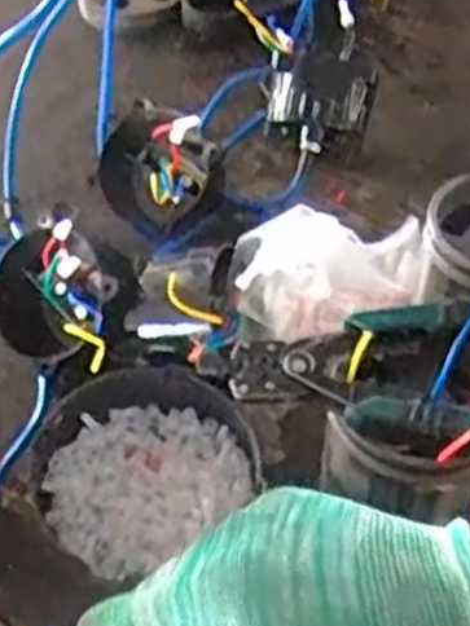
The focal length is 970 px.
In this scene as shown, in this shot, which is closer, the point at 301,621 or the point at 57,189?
the point at 301,621

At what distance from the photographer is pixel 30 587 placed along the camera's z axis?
600 mm

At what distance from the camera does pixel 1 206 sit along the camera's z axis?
79.7cm

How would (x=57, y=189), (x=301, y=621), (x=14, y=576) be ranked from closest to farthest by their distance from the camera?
(x=301, y=621) < (x=14, y=576) < (x=57, y=189)

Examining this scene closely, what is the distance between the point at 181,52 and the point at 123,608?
743mm

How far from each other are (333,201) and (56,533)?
14.56 inches

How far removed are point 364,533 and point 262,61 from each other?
0.67 meters

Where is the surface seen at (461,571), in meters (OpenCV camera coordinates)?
(0.067, 0.076, 0.296)

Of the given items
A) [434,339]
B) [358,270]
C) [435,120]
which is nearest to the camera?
[434,339]

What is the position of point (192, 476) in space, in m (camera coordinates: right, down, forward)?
(-0.027, 0.105, 0.635)

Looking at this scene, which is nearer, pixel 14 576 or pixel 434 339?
pixel 434 339

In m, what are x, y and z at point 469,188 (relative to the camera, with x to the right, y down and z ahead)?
(0.142, -0.076, 0.587)

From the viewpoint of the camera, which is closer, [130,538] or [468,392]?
[468,392]

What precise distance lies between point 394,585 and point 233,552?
0.05m

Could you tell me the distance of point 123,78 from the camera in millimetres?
962

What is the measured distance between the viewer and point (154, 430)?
675 mm

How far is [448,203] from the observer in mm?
592

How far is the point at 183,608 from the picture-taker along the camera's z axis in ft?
0.94

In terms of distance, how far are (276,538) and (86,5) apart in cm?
82.9

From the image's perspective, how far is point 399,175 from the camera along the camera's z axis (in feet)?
2.91

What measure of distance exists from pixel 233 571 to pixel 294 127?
1.965 feet

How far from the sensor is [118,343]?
67.5 centimetres

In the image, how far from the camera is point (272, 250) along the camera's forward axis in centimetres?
65.8
